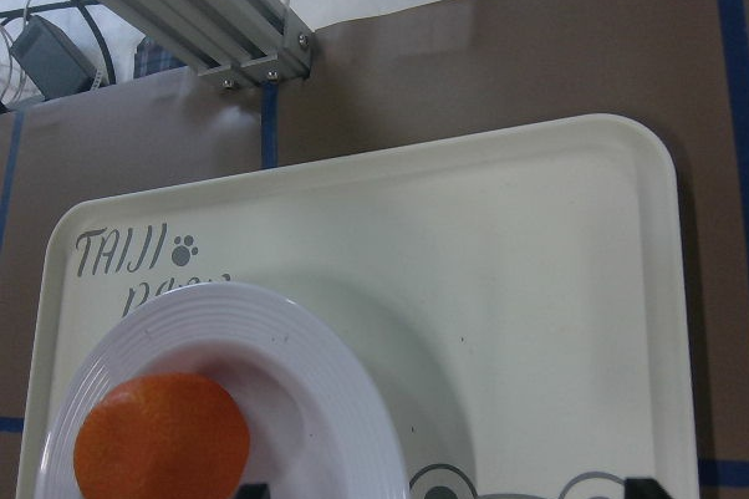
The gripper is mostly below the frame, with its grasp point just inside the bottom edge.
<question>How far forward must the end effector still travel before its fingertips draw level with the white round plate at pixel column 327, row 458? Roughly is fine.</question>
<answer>About 0.12 metres.</answer>
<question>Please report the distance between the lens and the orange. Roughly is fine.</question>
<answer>About 0.25 metres.</answer>
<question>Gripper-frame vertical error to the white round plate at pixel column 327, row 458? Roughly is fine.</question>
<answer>0.04 metres down.</answer>
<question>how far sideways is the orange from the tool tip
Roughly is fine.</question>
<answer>0.11 metres left.</answer>
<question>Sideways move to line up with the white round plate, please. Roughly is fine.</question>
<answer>0.05 metres left.</answer>
